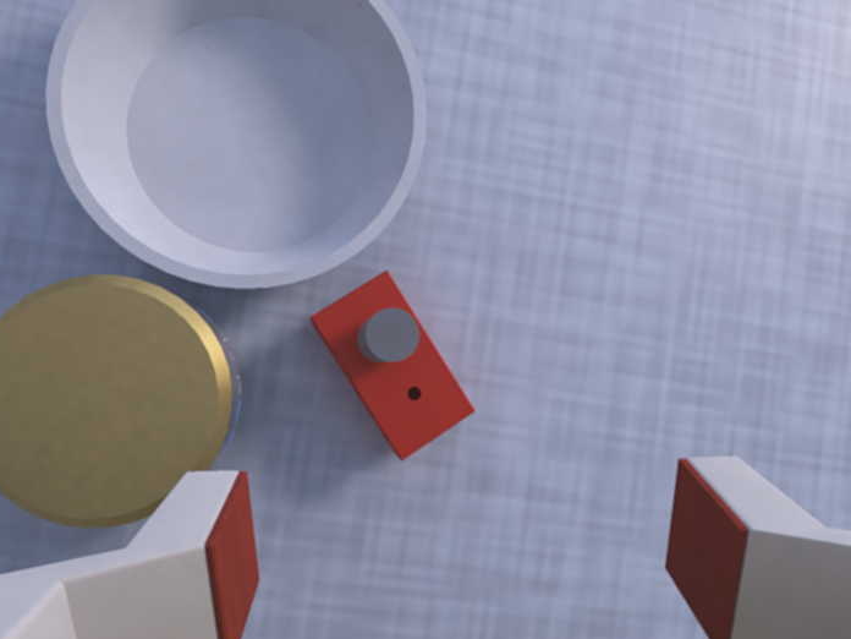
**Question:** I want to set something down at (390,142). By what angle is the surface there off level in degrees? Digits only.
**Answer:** 63

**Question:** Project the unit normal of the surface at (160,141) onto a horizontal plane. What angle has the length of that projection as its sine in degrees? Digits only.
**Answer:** 0

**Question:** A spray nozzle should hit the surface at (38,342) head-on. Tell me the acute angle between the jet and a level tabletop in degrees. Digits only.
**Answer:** 90

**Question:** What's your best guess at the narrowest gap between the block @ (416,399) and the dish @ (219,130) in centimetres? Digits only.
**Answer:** 1.2

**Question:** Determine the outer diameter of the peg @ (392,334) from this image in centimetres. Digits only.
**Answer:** 1.7

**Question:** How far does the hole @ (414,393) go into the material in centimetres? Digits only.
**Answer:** 0.9

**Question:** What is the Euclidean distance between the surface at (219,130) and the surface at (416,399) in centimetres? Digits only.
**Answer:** 13.2

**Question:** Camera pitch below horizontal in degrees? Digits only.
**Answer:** 79

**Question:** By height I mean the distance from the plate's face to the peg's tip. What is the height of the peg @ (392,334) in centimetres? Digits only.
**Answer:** 3.8

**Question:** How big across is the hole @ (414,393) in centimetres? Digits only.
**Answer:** 0.5

